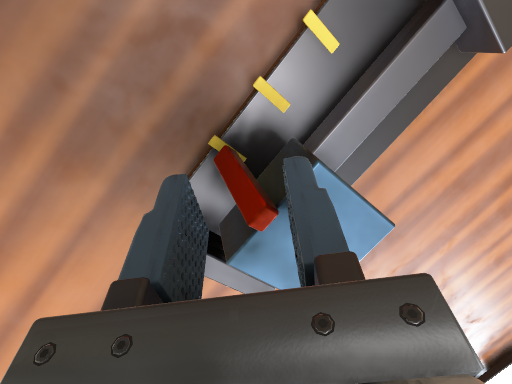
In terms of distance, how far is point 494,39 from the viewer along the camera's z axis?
169 mm

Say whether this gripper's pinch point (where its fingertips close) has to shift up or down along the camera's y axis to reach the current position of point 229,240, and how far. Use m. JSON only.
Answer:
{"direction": "down", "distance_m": 0.025}

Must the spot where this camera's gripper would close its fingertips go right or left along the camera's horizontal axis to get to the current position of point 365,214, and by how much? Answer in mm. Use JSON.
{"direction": "right", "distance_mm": 68}

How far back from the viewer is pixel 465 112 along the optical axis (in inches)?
10.30

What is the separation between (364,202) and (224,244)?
83 millimetres

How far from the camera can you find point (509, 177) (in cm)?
31.5

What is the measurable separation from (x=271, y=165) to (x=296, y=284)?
74 millimetres

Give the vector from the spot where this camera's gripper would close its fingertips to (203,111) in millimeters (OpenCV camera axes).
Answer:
(-32, -61, 77)

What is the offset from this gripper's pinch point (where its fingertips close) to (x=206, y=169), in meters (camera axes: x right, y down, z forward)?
(-0.031, -0.020, 0.082)

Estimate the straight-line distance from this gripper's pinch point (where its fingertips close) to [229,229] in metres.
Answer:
0.05

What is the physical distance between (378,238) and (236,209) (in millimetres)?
88

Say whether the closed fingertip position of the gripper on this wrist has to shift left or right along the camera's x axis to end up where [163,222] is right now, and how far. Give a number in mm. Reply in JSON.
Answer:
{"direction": "left", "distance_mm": 26}

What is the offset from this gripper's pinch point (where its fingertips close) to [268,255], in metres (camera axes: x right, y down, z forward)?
(0.013, 0.032, 0.028)

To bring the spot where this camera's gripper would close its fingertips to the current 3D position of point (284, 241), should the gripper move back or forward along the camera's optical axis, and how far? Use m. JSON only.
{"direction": "forward", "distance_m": 0.026}

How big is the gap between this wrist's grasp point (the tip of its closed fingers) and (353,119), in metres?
0.10

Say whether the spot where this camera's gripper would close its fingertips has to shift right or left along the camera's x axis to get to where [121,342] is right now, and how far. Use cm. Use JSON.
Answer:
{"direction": "left", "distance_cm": 2.3}

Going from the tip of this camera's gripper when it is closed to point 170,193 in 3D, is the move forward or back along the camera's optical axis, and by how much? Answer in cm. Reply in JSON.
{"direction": "back", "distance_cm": 2.1}

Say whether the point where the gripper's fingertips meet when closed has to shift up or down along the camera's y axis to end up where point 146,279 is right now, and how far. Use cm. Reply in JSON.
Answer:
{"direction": "down", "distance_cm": 2.2}

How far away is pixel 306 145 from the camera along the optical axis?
0.20 m

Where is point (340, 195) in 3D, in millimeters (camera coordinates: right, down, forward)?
(45, 2, 151)
